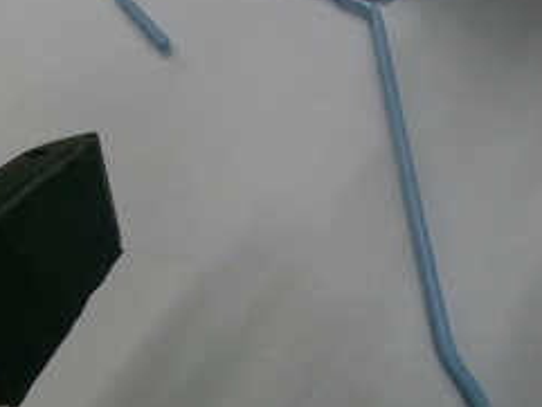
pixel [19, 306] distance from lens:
6.9 cm.
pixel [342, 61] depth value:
17.6 cm.
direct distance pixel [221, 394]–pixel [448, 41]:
14.9 cm.
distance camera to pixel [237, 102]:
16.7 cm.
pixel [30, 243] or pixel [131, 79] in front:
Pixel [30, 243].
